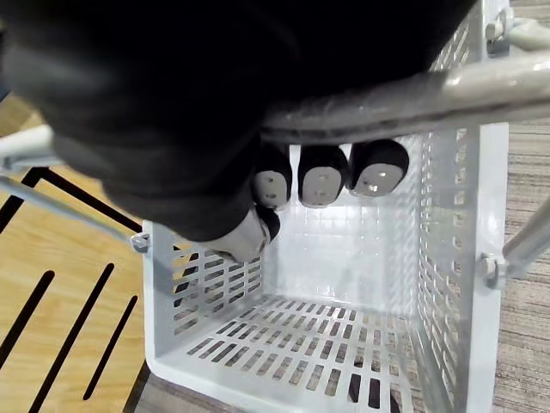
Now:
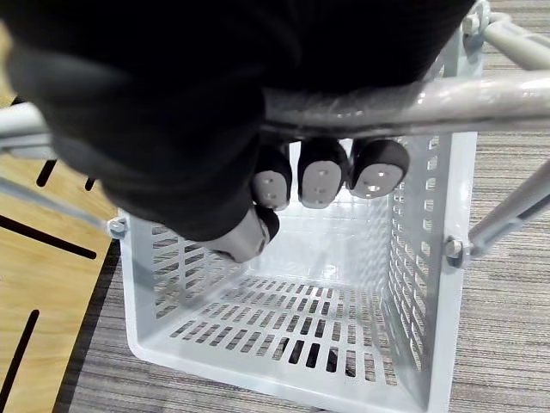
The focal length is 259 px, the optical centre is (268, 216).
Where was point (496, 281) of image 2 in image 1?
out of view
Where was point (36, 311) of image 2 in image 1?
[133, 296]
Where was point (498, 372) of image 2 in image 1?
out of view
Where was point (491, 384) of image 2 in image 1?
out of view
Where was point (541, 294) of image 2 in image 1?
out of view
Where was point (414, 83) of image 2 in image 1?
on the gripper
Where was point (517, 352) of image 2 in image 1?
out of view
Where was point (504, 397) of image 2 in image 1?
out of view
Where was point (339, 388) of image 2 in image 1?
out of view
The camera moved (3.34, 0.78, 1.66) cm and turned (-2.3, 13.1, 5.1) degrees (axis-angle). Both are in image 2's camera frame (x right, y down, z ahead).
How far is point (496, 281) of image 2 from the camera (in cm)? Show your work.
Match in image 1: out of view, so can't triangulate
Depth by eye ≈ 54.2 cm
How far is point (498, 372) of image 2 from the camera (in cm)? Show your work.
Match in image 1: out of view, so can't triangulate
Depth by eye ≈ 50.6 cm
